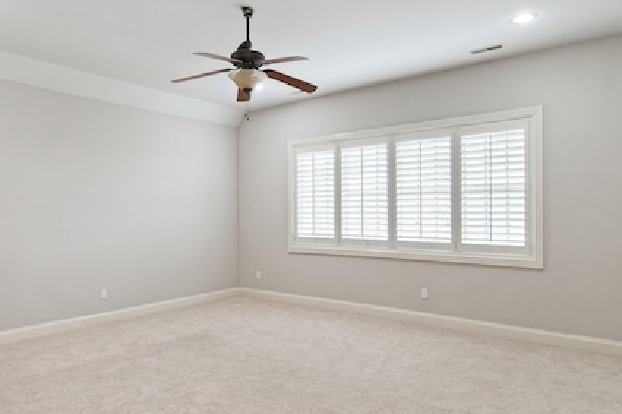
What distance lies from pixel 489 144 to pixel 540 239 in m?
1.13

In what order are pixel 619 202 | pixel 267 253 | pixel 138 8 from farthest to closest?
pixel 267 253
pixel 619 202
pixel 138 8

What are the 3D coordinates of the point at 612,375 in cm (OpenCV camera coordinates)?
(243, 136, 387)

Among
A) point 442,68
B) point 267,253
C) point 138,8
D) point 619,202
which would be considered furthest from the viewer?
point 267,253

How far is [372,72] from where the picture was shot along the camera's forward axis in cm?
546

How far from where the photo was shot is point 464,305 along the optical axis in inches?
207

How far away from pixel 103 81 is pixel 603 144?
5.38 metres

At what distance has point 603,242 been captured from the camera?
14.6 ft

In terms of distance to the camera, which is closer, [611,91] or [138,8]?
[138,8]

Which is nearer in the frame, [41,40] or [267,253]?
[41,40]

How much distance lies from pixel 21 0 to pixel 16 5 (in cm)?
10

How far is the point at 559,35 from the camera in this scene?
4413 mm

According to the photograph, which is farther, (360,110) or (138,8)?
(360,110)

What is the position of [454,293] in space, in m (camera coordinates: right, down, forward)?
(1.62, 0.98, 5.32)

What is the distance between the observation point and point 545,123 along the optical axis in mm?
4772

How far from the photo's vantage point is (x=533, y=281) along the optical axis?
4.82 metres

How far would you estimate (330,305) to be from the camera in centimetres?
632

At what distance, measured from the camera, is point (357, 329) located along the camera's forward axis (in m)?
5.26

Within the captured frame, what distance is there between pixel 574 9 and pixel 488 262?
8.31 ft

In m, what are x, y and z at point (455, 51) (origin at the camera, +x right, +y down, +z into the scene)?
(1.47, -1.58, 4.79)

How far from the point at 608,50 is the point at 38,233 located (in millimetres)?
6038

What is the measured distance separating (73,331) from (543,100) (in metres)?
5.62

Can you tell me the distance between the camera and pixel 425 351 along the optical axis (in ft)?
14.7
